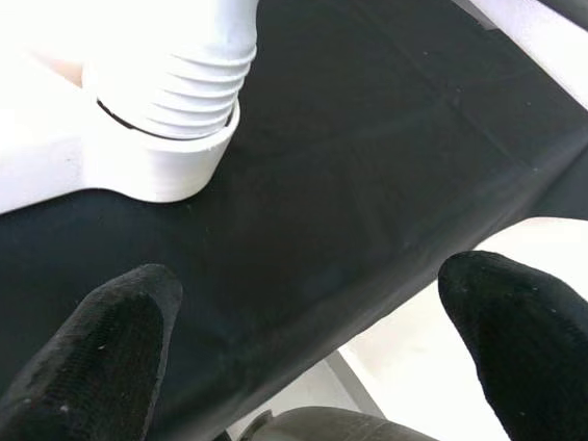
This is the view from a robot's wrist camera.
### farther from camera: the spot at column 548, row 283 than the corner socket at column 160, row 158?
no

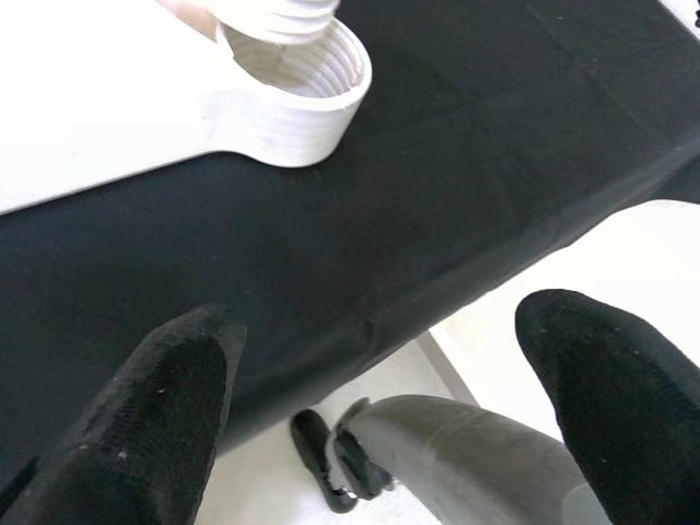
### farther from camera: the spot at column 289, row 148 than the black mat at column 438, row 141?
no

